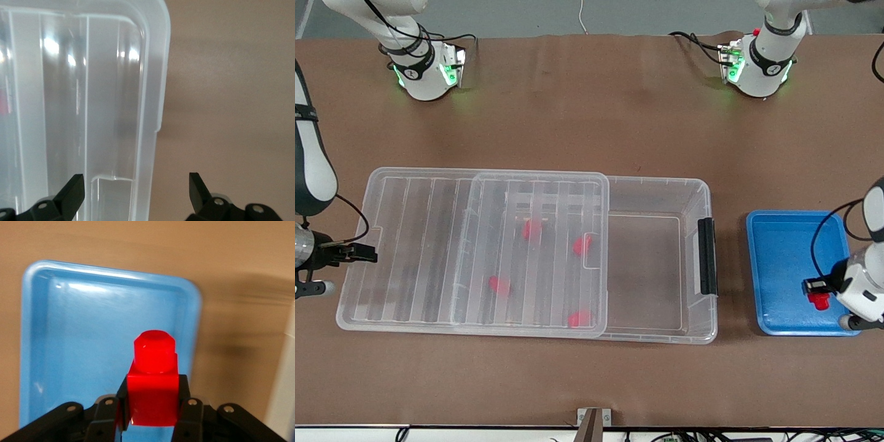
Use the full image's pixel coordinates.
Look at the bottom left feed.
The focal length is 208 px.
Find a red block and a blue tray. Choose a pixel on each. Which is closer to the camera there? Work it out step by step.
Red block: pixel (153, 389), depth ≈ 12.0 cm
Blue tray: pixel (75, 345), depth ≈ 34.2 cm
Compare the depths: 12.0 < 34.2
Closer: red block
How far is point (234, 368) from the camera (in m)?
0.357
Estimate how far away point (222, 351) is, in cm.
35.1
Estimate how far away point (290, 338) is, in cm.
34.1
